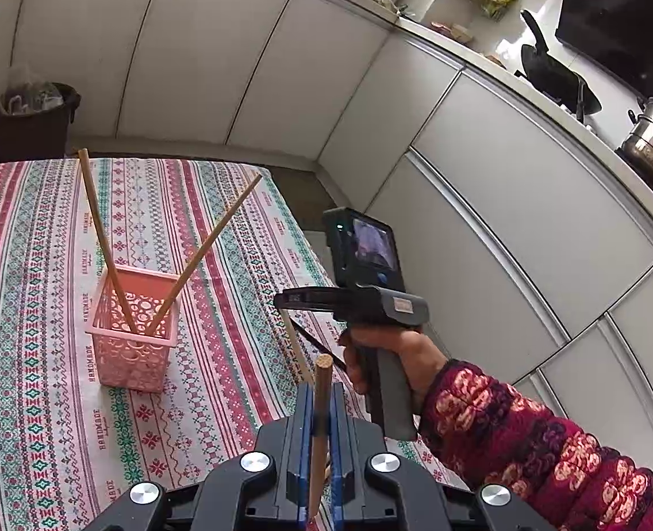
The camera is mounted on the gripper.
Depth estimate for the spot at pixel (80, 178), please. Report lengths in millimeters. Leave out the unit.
450

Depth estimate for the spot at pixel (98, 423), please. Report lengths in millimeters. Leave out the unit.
258

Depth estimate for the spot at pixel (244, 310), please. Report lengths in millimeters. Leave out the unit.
442

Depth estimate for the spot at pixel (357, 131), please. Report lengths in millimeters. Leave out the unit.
1250

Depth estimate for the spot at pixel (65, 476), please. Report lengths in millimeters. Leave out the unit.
204

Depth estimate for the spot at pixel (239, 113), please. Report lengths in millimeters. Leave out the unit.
1137

